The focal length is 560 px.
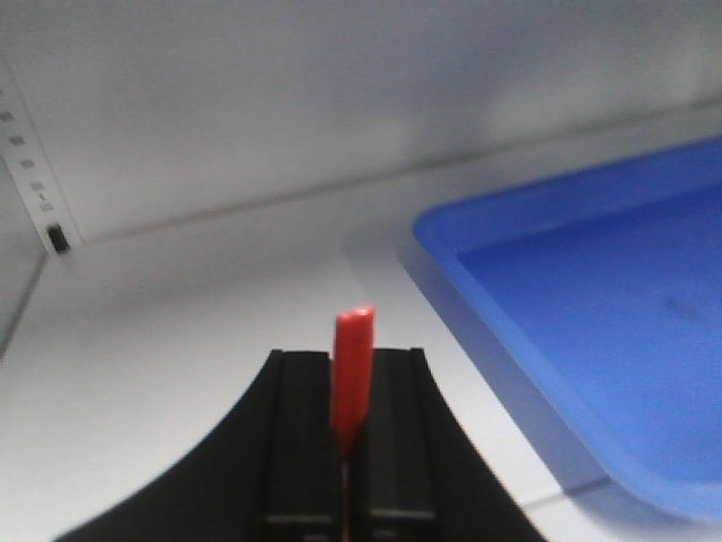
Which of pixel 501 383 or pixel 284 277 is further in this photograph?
pixel 284 277

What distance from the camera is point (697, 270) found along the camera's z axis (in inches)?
13.90

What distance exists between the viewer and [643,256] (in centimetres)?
37.3

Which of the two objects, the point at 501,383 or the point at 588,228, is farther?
the point at 588,228

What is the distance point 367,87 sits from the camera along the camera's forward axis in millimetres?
504

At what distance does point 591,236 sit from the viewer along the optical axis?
1.316 feet

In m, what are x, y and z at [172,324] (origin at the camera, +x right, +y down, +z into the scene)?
(-0.120, 0.053, 0.380)

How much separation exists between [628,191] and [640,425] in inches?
8.92

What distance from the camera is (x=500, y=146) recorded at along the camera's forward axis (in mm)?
569

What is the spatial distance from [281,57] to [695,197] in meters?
0.349

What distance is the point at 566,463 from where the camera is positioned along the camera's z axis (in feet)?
0.813

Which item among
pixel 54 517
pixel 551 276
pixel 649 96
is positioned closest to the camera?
pixel 54 517

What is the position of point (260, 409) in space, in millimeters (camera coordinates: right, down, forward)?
(-15, 27, 93)

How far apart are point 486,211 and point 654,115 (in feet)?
1.031

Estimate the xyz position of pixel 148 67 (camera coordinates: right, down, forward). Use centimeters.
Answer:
(-16.1, -14.5, 45.1)

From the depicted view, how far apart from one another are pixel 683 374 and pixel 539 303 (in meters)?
0.085

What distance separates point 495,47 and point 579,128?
136mm

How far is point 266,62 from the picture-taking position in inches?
18.61

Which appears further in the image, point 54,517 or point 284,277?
point 284,277

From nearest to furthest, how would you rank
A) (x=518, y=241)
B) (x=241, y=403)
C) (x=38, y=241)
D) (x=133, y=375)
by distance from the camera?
(x=241, y=403)
(x=133, y=375)
(x=518, y=241)
(x=38, y=241)

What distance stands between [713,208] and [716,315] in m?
0.135

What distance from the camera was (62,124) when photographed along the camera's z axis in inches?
17.92

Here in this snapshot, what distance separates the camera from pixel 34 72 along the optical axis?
0.432m
